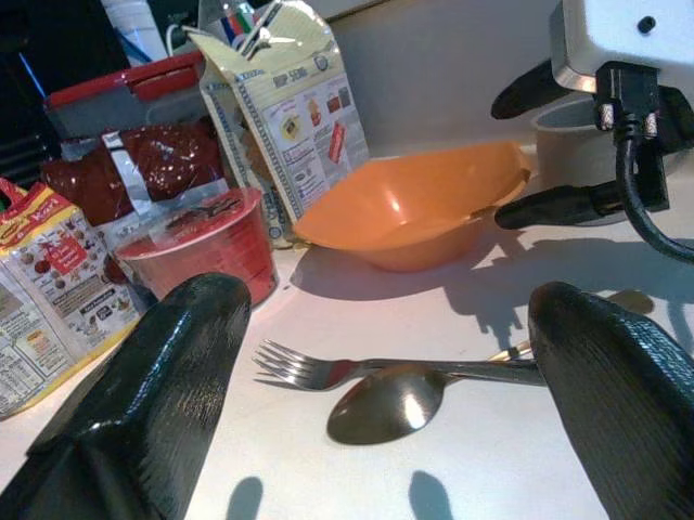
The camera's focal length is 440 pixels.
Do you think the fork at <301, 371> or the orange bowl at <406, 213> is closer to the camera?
fork

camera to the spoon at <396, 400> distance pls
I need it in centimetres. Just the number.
23.2

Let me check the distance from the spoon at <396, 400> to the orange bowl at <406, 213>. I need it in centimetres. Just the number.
22.4

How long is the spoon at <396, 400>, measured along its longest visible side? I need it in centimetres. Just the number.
7.3

